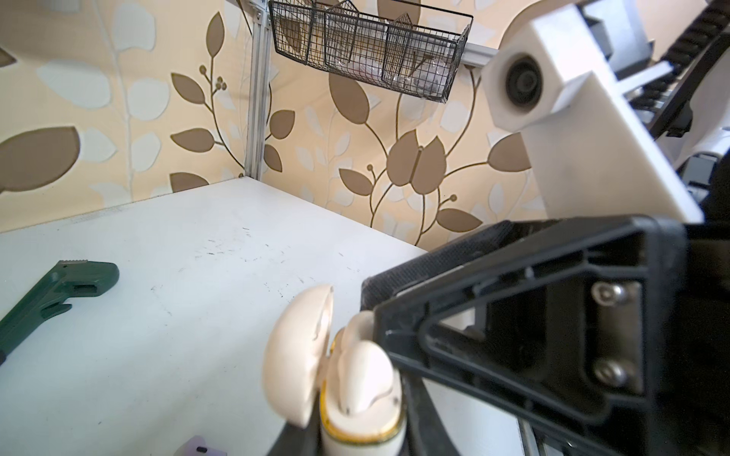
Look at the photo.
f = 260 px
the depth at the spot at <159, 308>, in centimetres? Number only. 30.8
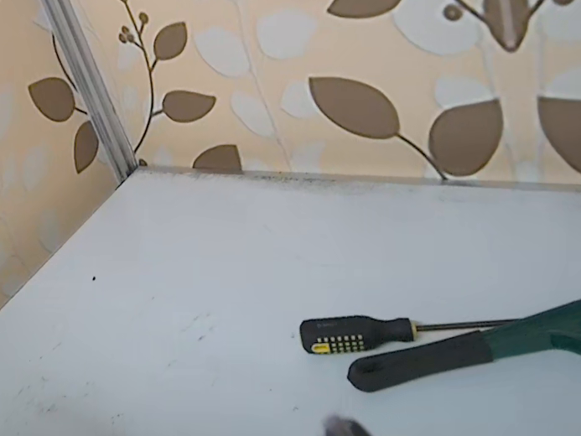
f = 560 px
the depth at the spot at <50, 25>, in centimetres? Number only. 83.5
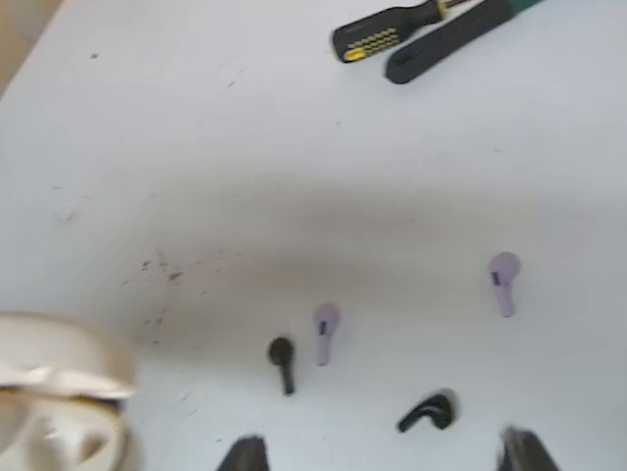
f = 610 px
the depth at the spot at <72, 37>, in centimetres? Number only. 70.2
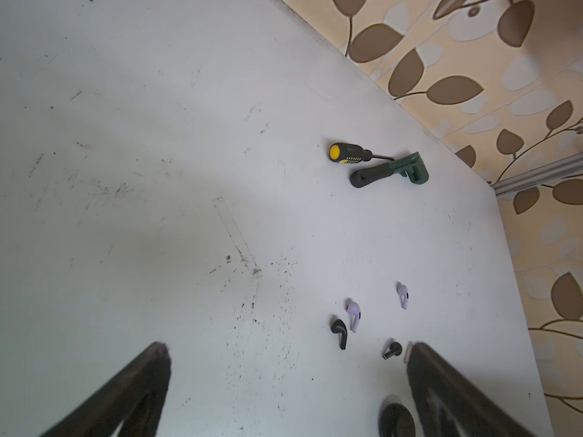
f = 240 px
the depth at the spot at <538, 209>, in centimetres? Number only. 72.9
